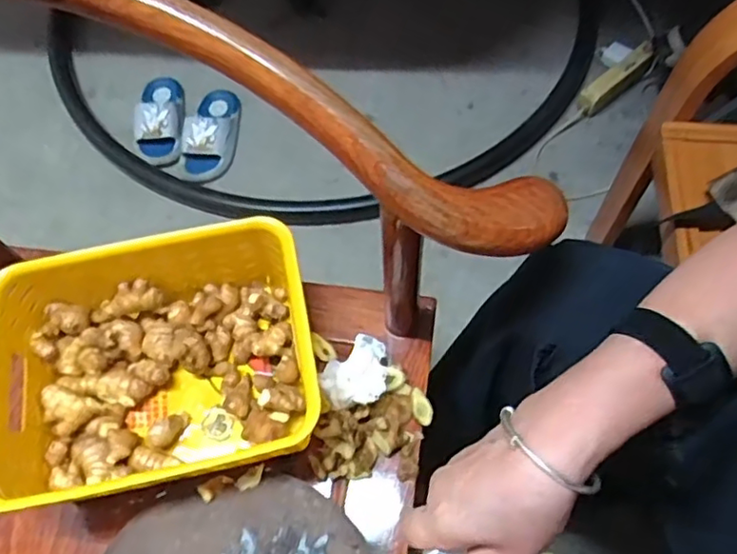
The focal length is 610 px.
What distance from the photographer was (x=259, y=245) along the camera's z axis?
0.550 metres

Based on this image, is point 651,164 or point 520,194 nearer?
point 520,194

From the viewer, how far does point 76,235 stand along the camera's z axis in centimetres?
117.1

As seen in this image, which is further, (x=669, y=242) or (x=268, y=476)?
(x=669, y=242)

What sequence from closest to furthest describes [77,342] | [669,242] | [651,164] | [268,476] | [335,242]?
[268,476] < [77,342] < [669,242] < [651,164] < [335,242]

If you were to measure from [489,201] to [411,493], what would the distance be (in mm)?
261

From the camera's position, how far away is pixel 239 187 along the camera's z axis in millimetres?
1189

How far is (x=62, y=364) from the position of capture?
0.546 metres

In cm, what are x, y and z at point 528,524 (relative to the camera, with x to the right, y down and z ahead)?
(8.6, 13.3, 32.9)

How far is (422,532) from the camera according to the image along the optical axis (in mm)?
361

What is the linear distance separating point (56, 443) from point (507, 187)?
0.420 metres

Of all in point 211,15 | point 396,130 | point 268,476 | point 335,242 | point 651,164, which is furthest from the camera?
point 396,130

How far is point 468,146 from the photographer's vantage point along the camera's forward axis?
48.77 inches

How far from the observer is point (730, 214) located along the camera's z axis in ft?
2.032

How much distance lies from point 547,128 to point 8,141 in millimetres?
1065

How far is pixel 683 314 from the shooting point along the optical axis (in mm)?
344

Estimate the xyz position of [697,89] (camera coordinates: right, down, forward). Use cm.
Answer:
(36.4, -20.8, 67.4)

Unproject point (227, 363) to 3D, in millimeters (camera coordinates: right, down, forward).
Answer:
(-130, 79, 564)

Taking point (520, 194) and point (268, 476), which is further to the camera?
point (268, 476)

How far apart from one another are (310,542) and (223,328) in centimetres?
20.6

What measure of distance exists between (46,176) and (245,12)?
680 mm

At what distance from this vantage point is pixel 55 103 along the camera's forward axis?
1.228m

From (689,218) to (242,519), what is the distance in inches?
21.02
